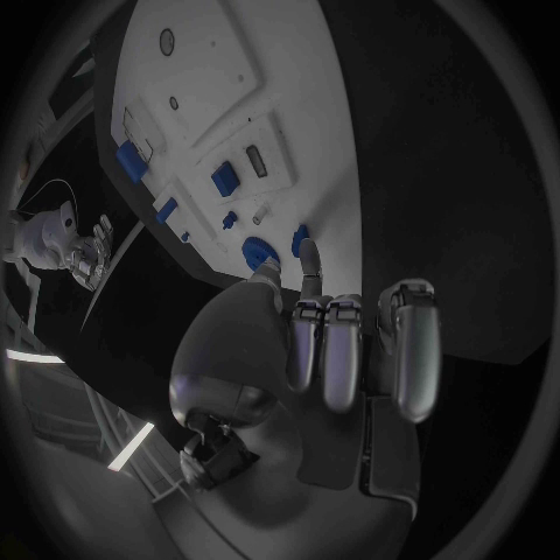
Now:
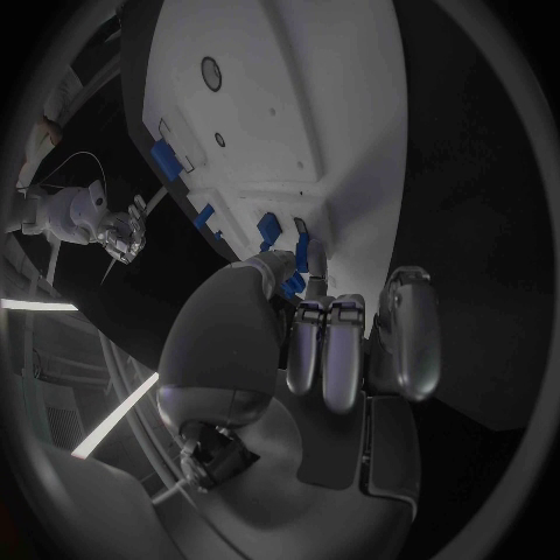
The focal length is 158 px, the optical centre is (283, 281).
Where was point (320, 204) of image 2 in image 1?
[266, 114]
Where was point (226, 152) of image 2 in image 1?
[180, 114]
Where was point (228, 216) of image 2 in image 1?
[192, 207]
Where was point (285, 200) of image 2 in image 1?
[235, 133]
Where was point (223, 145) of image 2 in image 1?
[176, 107]
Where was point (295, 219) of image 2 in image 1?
[248, 150]
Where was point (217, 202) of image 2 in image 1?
[179, 191]
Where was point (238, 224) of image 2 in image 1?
[202, 213]
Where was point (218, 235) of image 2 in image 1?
[185, 238]
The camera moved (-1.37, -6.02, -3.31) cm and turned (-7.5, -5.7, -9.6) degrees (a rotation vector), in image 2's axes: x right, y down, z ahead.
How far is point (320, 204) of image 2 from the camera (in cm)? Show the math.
Same point in image 1: (266, 114)
Lens distortion: too large to triangulate
Depth ≈ 10.7 cm
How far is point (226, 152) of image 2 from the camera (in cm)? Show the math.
Same point in image 1: (180, 114)
Lens distortion: too large to triangulate
Depth ≈ 12.3 cm
